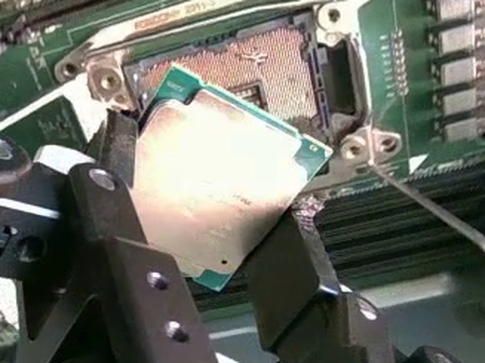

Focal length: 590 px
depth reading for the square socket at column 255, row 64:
19 cm
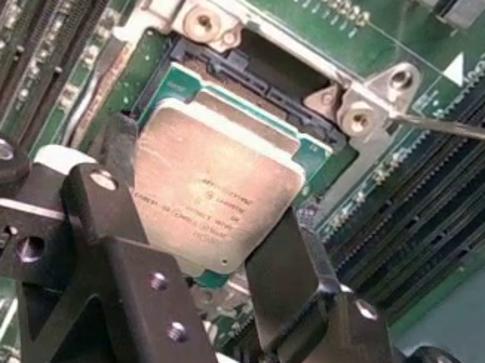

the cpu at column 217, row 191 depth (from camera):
15 cm
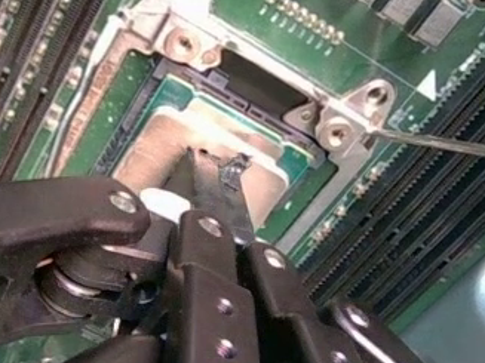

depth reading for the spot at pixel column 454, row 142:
13 cm
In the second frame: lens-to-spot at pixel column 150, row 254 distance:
9 cm
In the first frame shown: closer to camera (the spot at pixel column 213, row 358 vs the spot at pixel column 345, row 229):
the spot at pixel column 213, row 358
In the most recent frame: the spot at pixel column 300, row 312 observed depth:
11 cm
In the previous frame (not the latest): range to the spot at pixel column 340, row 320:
12 cm
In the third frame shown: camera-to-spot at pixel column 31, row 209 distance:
9 cm
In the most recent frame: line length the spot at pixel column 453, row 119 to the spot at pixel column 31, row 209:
12 cm
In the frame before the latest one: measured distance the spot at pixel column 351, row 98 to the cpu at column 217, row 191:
4 cm
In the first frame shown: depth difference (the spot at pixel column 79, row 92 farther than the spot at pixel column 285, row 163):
3 cm
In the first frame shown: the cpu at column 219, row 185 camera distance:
15 cm
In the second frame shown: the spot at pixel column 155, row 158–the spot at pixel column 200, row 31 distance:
3 cm
